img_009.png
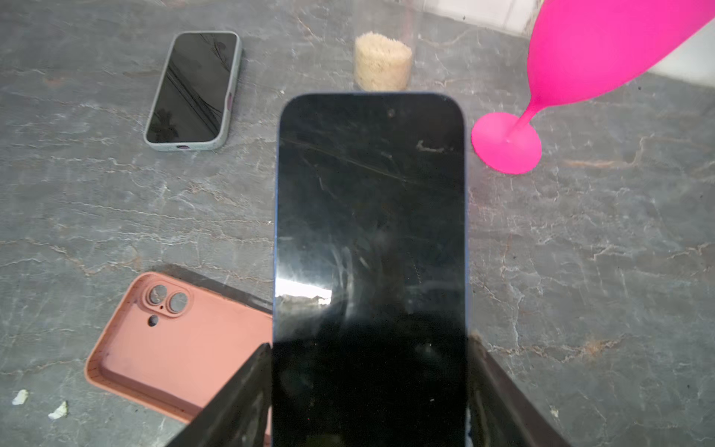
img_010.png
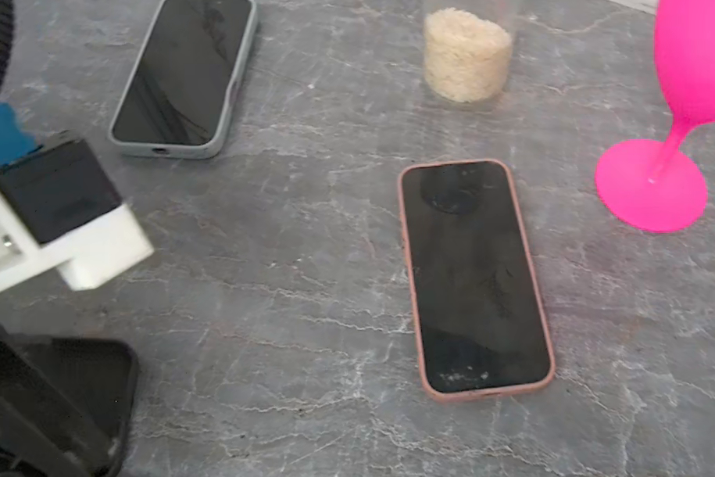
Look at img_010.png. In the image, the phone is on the right.
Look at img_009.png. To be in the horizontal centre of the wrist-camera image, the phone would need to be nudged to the right.
